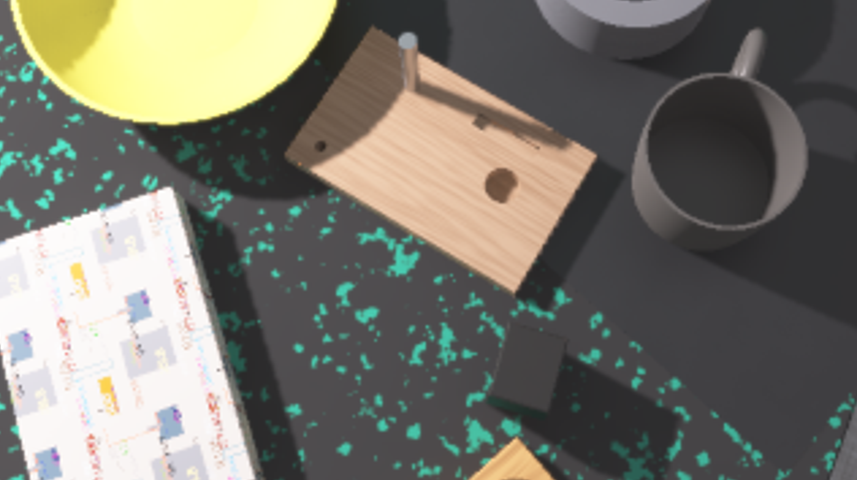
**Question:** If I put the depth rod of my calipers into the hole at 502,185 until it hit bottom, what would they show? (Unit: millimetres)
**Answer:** 11

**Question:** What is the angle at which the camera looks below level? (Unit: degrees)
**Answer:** 78

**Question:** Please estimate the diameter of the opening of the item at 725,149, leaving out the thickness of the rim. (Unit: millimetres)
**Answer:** 79

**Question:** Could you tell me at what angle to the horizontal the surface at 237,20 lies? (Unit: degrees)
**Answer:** 0

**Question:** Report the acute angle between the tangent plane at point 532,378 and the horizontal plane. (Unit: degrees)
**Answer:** 0

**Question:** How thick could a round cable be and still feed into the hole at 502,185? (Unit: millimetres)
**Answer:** 20

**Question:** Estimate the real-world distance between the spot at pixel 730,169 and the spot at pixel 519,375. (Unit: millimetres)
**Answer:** 172

